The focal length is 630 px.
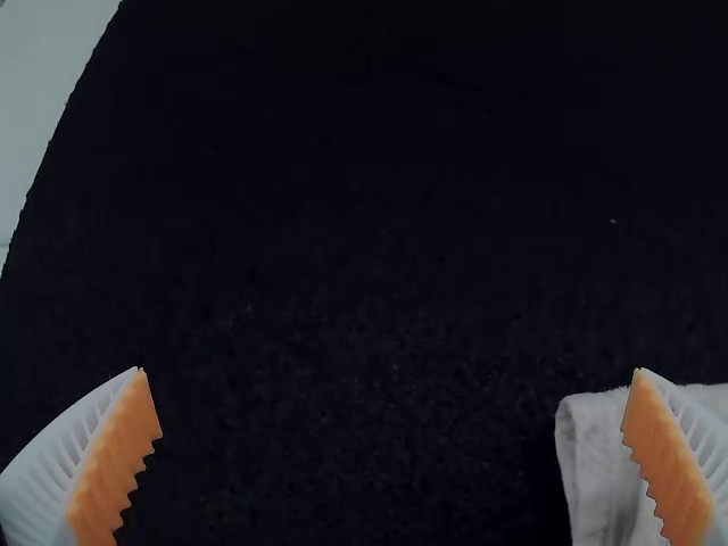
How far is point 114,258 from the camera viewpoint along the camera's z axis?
0.282 metres

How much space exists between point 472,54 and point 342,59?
0.253ft

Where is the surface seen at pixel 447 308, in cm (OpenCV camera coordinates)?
(2.1, 1.0, 26.5)

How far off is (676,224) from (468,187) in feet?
0.354

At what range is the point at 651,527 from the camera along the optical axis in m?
0.168

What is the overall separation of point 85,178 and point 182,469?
7.15 inches

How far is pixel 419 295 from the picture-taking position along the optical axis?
10.56 inches

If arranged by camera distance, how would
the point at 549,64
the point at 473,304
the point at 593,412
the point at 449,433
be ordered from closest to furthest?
the point at 593,412
the point at 449,433
the point at 473,304
the point at 549,64

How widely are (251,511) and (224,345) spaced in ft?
0.241

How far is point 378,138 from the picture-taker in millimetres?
315

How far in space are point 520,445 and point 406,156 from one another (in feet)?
0.501

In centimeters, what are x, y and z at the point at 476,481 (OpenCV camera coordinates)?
(3.0, 7.5, 22.7)

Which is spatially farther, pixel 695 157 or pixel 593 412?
pixel 695 157

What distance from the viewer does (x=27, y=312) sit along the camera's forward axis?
268mm

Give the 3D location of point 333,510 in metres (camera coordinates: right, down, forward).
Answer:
(-0.024, 0.085, 0.223)

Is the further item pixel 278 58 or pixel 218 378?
pixel 278 58

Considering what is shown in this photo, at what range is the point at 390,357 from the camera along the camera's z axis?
0.254m

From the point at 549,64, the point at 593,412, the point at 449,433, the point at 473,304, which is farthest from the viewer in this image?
the point at 549,64

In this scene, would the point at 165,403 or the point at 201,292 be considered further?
the point at 201,292

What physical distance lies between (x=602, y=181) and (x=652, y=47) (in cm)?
14.0

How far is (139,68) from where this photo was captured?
0.358 metres

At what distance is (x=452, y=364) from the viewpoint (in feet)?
0.827

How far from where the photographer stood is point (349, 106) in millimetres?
328
